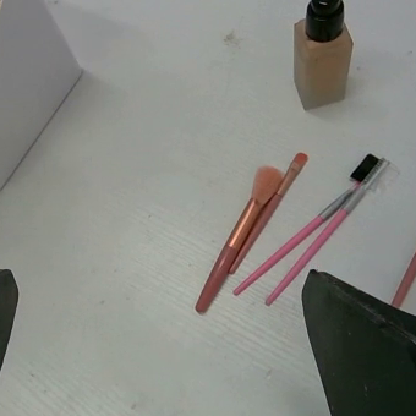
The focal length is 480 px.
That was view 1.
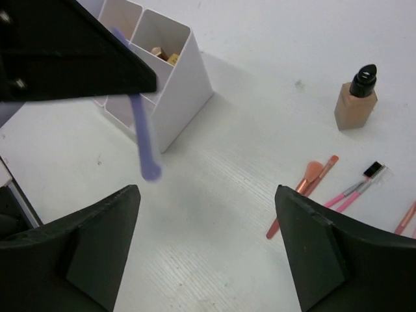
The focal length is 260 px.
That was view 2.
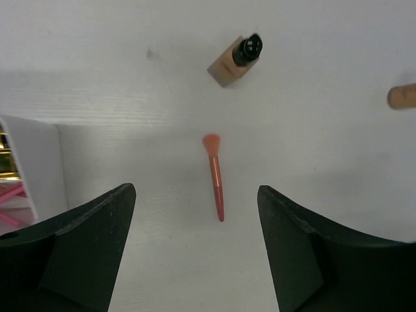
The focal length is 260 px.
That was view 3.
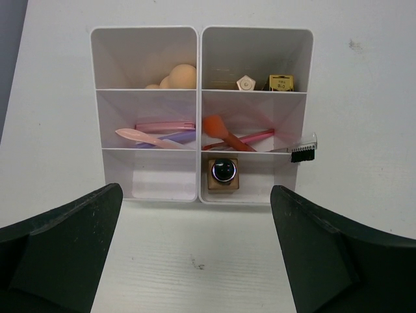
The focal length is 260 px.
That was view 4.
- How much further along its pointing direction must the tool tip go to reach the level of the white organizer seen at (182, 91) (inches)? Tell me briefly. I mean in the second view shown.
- About 8.7 inches.
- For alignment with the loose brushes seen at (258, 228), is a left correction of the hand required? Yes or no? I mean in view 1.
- no
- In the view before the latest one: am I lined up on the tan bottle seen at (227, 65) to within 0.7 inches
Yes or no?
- no
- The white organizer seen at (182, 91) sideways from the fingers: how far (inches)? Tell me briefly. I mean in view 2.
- Roughly 1.4 inches left.
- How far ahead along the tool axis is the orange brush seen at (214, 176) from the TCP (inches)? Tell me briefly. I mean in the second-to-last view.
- Around 4.7 inches to go.
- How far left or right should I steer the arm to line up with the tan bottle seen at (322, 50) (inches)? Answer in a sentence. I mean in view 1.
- That's 4.2 inches right.
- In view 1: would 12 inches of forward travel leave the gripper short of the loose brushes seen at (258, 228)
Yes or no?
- no
